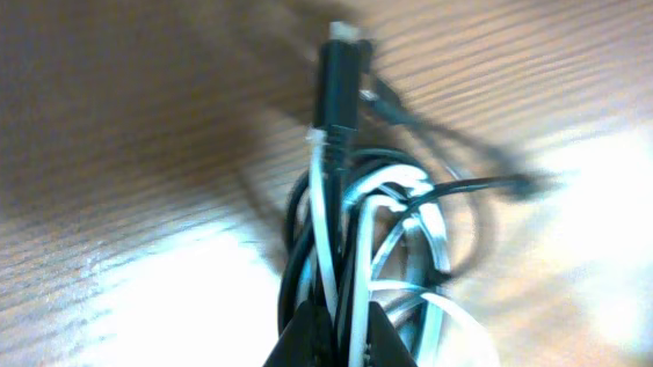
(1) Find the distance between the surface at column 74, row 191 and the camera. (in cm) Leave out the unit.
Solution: 12.4
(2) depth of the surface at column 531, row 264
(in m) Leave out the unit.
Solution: 0.202
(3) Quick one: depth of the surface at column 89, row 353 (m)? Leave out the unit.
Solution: 0.134
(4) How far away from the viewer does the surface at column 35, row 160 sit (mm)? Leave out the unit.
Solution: 119
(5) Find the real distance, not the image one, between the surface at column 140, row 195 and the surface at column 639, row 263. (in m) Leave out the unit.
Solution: 0.295
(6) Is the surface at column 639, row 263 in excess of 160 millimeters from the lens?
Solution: yes
